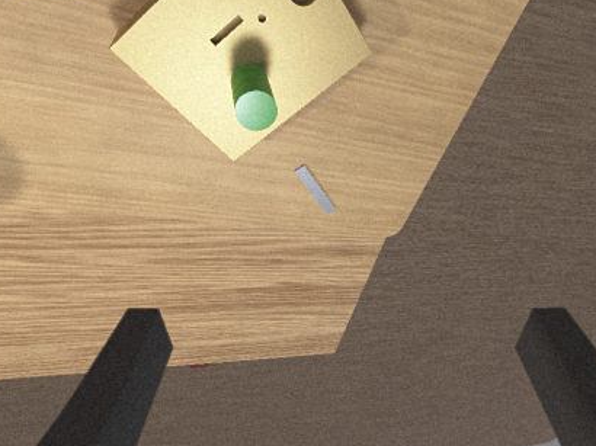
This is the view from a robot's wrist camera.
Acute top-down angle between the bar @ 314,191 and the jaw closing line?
63°
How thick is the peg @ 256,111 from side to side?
3 centimeters
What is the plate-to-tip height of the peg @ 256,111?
5 centimeters
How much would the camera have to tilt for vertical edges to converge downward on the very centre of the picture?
42°
